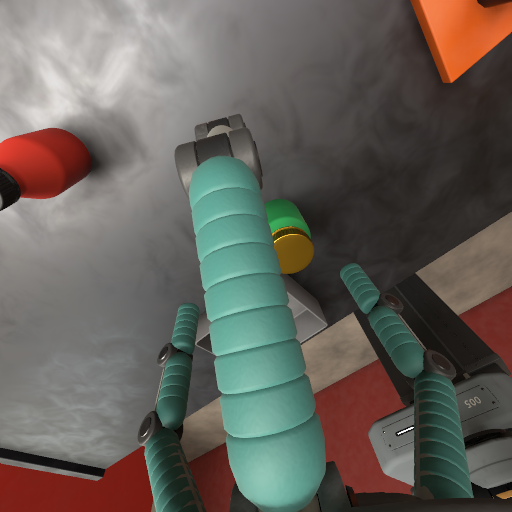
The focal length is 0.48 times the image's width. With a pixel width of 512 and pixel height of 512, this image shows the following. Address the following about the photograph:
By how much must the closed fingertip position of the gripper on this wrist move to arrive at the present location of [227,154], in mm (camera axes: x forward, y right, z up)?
(-120, -7, 19)

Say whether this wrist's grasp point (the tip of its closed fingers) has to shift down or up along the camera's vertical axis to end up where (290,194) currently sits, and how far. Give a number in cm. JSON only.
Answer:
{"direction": "up", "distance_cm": 8.3}

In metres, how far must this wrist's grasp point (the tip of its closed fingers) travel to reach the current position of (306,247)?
0.134

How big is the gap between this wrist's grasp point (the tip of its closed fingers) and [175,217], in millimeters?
227

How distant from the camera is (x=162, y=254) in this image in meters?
0.396

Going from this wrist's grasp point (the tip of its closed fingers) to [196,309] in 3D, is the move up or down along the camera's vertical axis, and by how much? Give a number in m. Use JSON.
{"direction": "down", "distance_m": 0.043}

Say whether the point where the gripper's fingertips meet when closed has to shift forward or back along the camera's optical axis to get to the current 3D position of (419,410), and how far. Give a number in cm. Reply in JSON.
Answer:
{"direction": "back", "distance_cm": 7.0}

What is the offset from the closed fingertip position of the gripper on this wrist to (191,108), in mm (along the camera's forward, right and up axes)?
(118, -74, 164)

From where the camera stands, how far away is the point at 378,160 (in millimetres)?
347

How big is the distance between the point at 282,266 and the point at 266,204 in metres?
0.097

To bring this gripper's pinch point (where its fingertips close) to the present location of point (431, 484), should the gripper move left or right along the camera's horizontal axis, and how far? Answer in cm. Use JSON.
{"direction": "right", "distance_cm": 5.3}

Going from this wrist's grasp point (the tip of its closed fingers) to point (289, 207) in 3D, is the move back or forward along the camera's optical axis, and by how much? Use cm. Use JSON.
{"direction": "forward", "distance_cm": 16.2}

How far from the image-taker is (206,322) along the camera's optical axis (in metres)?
0.438

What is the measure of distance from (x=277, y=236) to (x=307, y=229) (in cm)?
4.9

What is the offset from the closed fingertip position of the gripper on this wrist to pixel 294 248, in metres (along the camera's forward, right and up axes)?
(0.121, 0.043, 0.005)

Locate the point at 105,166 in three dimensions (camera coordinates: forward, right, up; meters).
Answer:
(0.319, -0.186, 0.110)

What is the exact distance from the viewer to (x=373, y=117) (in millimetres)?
317

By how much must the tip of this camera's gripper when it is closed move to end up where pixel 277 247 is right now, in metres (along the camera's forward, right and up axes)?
(0.118, 0.023, 0.006)

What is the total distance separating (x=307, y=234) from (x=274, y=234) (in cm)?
4.7

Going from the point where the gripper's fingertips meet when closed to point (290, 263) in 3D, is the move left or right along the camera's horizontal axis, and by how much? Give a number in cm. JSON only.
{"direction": "right", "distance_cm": 4.0}
